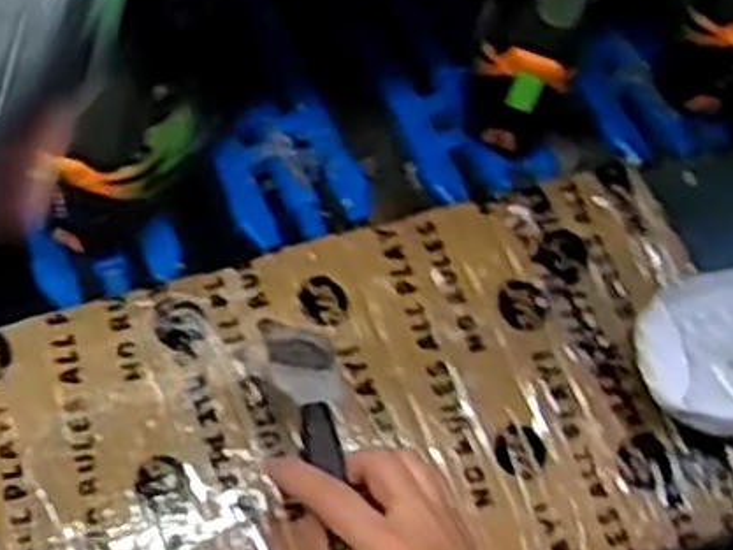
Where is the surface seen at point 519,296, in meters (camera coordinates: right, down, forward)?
(0.090, 0.015, 0.730)

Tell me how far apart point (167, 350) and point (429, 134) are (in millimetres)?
272

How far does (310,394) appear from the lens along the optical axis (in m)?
0.60

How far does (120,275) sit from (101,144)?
10.4 cm

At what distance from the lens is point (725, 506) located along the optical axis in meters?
0.70

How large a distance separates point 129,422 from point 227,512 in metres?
0.08

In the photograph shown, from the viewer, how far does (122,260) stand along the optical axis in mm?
709

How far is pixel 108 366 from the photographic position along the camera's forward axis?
24.98 inches

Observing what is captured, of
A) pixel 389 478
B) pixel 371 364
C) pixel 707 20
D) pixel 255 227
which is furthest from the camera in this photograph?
pixel 707 20

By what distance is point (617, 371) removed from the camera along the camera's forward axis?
0.72m

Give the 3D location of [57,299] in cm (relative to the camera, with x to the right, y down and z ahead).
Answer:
(-19.6, 1.4, 69.2)

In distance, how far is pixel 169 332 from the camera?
2.146 feet

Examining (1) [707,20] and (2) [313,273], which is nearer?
(2) [313,273]

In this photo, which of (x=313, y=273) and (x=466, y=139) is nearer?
(x=313, y=273)

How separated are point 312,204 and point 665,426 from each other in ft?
0.85

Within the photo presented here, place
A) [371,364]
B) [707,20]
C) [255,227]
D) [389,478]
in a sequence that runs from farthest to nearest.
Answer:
[707,20] → [255,227] → [371,364] → [389,478]

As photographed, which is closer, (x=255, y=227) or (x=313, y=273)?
(x=313, y=273)

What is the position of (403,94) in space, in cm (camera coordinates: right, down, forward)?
(2.1, -12.7, 83.8)

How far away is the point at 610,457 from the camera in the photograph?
2.296 feet

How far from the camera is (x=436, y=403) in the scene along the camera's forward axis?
68.2cm

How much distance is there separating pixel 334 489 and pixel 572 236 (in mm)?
275

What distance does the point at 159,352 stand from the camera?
64.6 cm

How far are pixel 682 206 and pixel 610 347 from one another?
0.457ft
